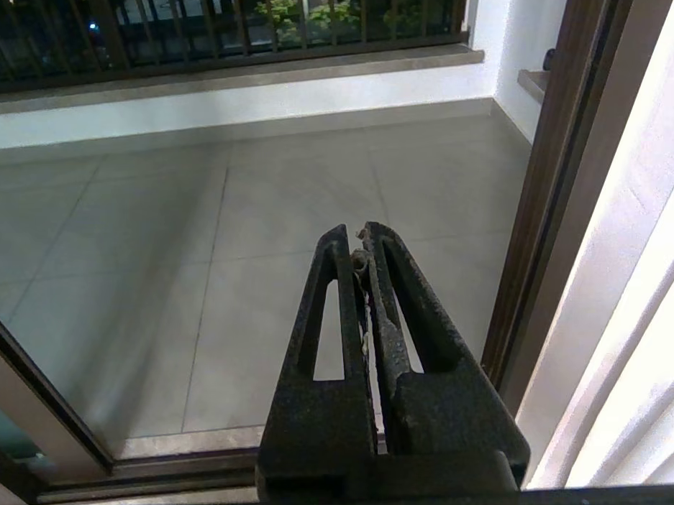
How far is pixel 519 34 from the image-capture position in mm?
1781

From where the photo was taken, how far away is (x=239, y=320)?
1.212m

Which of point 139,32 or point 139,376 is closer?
point 139,376

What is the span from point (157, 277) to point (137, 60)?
1.274 metres

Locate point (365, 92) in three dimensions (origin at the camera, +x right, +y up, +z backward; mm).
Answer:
(120, 673, -1943)

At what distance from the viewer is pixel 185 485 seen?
94.8cm

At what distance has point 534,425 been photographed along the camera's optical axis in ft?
2.269

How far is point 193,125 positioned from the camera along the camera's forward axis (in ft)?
6.610

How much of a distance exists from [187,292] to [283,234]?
1.099ft

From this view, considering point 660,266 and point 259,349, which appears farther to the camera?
point 259,349

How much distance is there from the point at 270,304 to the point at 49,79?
168.9cm

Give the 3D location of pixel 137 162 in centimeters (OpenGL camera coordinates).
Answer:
(-77.0, 34.7, -175.5)

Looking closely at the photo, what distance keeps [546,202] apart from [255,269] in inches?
37.00

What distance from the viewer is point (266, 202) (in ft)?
5.043

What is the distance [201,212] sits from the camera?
152.0 centimetres

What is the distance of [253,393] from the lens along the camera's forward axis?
3.538 feet

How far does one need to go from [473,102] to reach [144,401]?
1.684 meters

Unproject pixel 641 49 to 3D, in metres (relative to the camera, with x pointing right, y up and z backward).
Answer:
(0.242, 0.162, -0.372)

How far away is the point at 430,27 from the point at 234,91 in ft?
2.977

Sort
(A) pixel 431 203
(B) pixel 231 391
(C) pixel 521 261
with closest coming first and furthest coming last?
1. (C) pixel 521 261
2. (B) pixel 231 391
3. (A) pixel 431 203

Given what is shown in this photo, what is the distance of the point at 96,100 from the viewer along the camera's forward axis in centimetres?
191.4

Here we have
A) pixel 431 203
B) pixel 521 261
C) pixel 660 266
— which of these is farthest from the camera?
pixel 431 203

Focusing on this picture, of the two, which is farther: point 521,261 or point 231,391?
point 231,391
